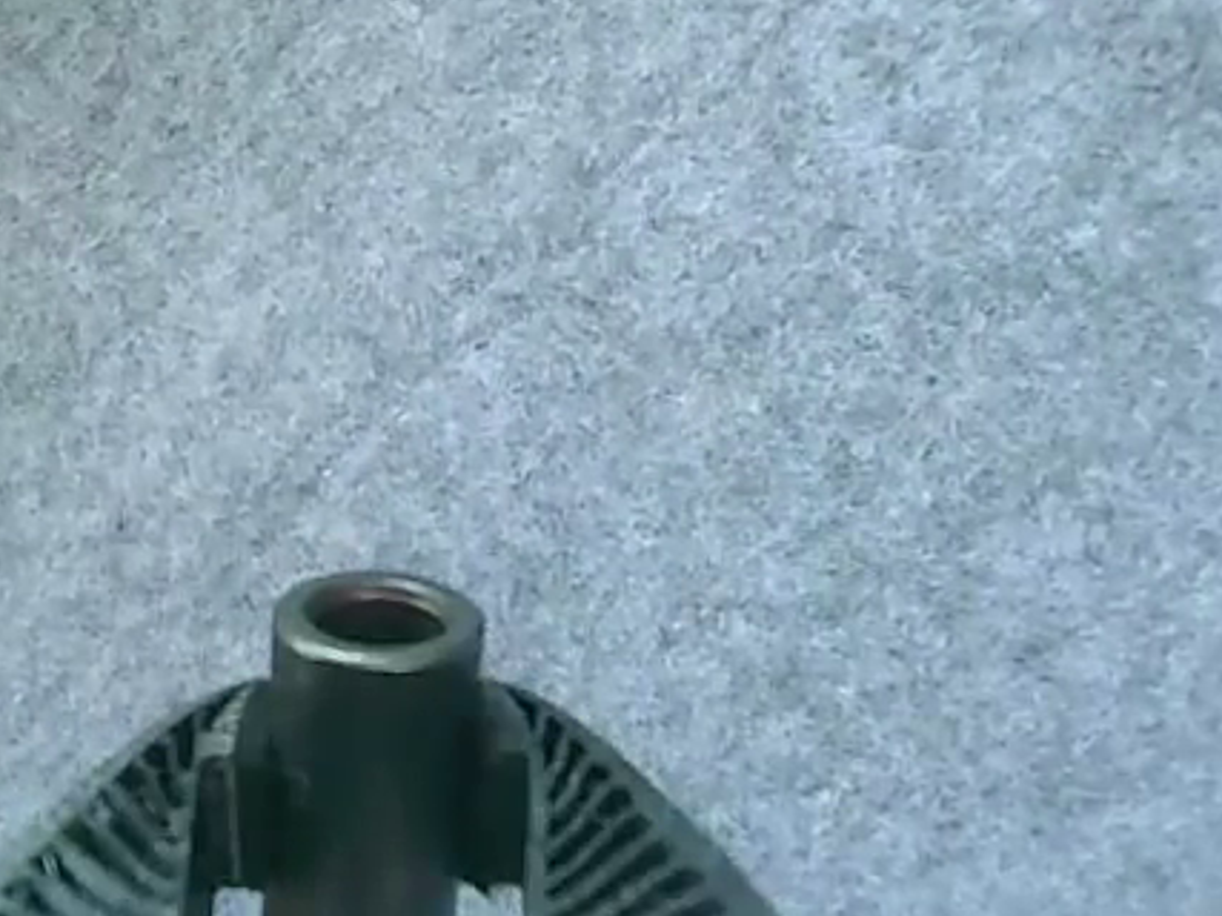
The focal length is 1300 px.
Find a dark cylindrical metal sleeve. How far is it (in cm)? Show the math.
Pixel: (367, 714)
Endpoints: (280, 784), (460, 792)
Size in the image = sqrt((460 - 280)**2 + (792 - 784)**2) = 180 px
Physical size ~ 1.6 cm
Distance = focal length * physical size / size in the image = 1300 * 1.6 / 180 = 11.6 cm
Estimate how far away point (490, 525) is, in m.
0.199
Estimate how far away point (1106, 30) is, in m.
0.190
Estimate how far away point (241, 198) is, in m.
0.238
